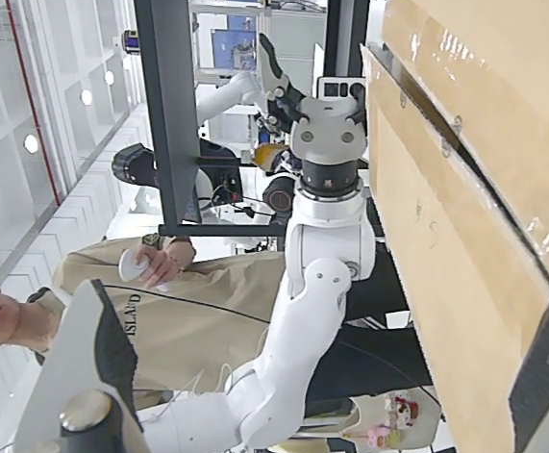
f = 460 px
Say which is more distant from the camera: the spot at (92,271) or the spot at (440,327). the spot at (92,271)
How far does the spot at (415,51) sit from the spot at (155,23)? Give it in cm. 60.8 centimeters
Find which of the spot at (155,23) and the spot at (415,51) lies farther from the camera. the spot at (155,23)
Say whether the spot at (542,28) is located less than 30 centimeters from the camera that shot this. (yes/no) yes
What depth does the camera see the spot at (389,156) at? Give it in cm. 29.1 centimeters
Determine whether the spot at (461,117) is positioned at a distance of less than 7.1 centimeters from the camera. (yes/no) no
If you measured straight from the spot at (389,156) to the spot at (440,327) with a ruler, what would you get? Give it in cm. 12.5 centimeters
